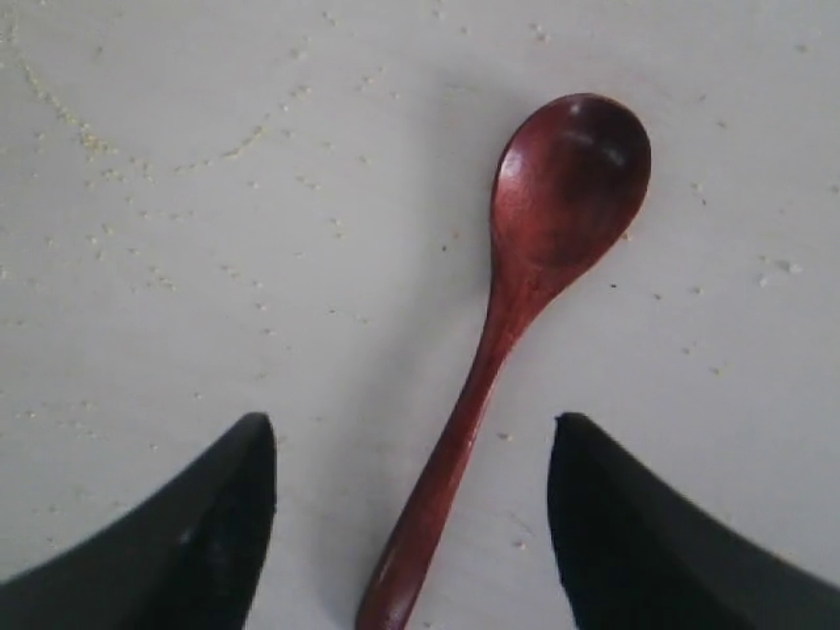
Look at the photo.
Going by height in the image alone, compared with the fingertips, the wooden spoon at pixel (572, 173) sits higher.
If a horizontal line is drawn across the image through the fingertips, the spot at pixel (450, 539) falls below it.
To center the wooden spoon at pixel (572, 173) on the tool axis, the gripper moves 0.05 m to the right and 0.04 m up.
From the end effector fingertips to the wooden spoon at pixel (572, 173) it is 0.10 m.
